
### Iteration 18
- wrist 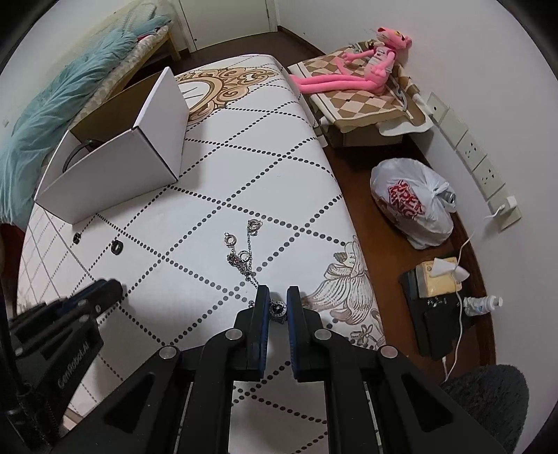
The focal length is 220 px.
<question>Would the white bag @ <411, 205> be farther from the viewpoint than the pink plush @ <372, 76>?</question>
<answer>No.</answer>

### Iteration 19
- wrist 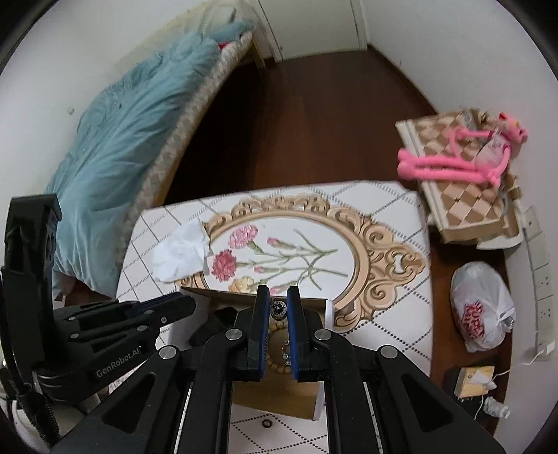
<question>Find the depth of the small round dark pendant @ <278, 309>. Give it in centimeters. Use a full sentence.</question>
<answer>The camera sees the small round dark pendant @ <278, 309> at a depth of 12.1 centimetres.</answer>

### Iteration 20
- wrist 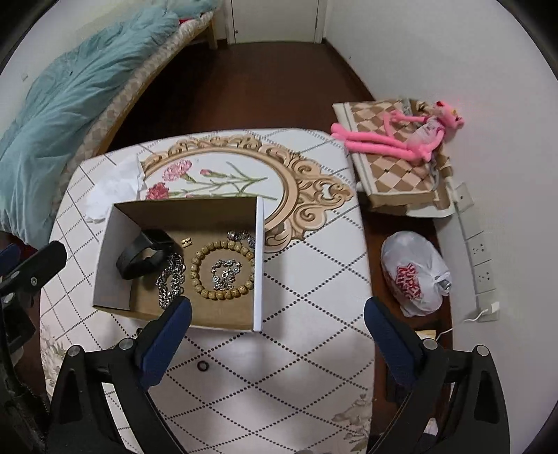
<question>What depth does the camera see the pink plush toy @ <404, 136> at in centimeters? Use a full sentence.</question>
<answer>The pink plush toy @ <404, 136> has a depth from the camera of 62.9 centimetres.</answer>
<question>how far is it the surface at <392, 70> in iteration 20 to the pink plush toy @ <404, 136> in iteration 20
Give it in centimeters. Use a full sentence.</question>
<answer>Going straight from the surface at <392, 70> in iteration 20 to the pink plush toy @ <404, 136> in iteration 20 covers 44.3 centimetres.</answer>
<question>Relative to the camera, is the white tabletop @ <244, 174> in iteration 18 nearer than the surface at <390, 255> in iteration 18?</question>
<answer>Yes.</answer>
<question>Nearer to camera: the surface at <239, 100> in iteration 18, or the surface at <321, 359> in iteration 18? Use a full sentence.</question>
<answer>Depth-wise, of the surface at <239, 100> in iteration 18 and the surface at <321, 359> in iteration 18, the nearer is the surface at <321, 359> in iteration 18.</answer>
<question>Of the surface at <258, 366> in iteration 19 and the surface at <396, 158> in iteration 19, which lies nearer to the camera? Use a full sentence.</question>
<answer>Looking at the surface at <258, 366> in iteration 19 and the surface at <396, 158> in iteration 19, what sits nearer the lens is the surface at <258, 366> in iteration 19.</answer>
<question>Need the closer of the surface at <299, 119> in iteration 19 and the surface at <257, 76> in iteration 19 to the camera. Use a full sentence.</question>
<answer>Of the surface at <299, 119> in iteration 19 and the surface at <257, 76> in iteration 19, nearest the camera position is the surface at <299, 119> in iteration 19.</answer>
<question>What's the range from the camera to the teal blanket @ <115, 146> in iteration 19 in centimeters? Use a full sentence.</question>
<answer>The camera sees the teal blanket @ <115, 146> in iteration 19 at a depth of 41.4 centimetres.</answer>
